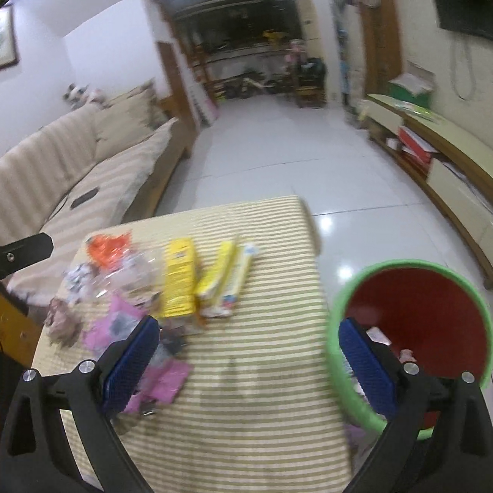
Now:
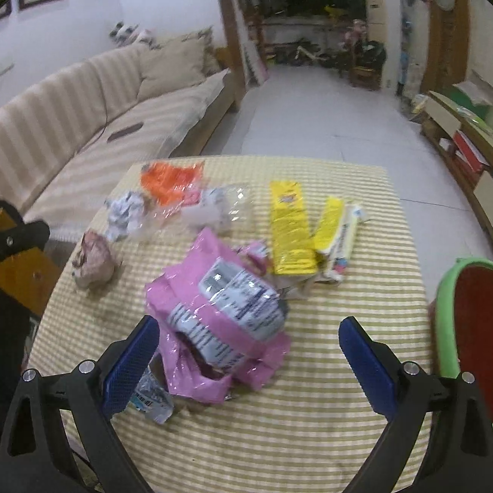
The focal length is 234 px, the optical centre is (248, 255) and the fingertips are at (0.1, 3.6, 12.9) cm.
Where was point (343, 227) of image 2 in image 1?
[234, 267]
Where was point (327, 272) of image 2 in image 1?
[215, 309]
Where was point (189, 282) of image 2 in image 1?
[106, 333]
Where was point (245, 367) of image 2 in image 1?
[153, 389]
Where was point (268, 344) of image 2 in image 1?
[164, 369]
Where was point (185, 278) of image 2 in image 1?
[103, 330]
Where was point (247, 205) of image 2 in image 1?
[157, 264]
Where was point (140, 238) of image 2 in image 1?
[91, 299]
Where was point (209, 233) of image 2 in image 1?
[116, 295]
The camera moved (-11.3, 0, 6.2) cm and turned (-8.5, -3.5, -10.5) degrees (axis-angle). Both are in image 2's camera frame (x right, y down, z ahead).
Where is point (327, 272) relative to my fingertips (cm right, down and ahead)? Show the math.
In image 1: (215, 309)
Lens distortion: small
With the camera's turn undone = (215, 309) rotated by (8.5, 3.5, 10.5) degrees = (224, 268)
Disparity in x = 224 − 327 = -103 px
Pixels from centre = 224 − 248 = -24 px
Depth = (focal length × move right − pixels from centre × move ahead) ÷ disparity = (234 × (-11.3) − (-24) × 6.2) ÷ (-103) = (-2644.2 − (-148.8)) ÷ (-103) = -2495.4 ÷ (-103) = 24.2 cm
Right of the camera ≈ 8.5 cm
Down from the camera ≈ 1.8 cm
Offset = (right, down, depth) − fingertips = (8.5, 1.8, 24.2) − (0.1, 3.6, 12.9) = (8.4, -1.8, 11.3) cm
Would the fingertips close on that exact spot? no
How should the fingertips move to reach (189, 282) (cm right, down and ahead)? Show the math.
In image 1: (106, 333)
Lens distortion: too large to triangulate
Depth ≈ 16.7 cm
Right of the camera = (x − centre x) × depth ÷ focal length = (189 − 248) × 16.7 ÷ 234 = -4.2 cm
Down from the camera = (y − centre y) × depth ÷ focal length = (282 − 255) × 16.7 ÷ 234 = 1.9 cm
Offset = (right, down, depth) − fingertips = (-4.2, 1.9, 16.7) − (0.1, 3.6, 12.9) = (-4.3, -1.7, 3.8) cm
Would the fingertips close on that exact spot? no
